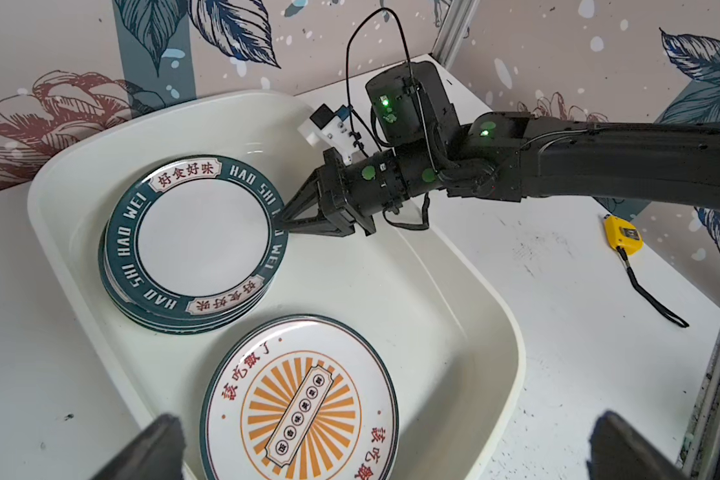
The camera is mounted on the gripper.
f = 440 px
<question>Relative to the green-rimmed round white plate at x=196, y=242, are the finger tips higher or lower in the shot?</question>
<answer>lower</answer>
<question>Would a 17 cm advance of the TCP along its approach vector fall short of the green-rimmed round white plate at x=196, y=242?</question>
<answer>yes</answer>
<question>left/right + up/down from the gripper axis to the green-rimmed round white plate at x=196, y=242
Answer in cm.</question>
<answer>21.1 to the left; 18.8 down</answer>
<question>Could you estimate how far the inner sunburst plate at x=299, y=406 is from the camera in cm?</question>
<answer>42.2</answer>
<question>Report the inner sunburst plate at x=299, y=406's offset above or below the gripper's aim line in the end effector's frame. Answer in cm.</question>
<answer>28.2 down</answer>
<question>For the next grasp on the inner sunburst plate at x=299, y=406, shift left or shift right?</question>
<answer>left</answer>
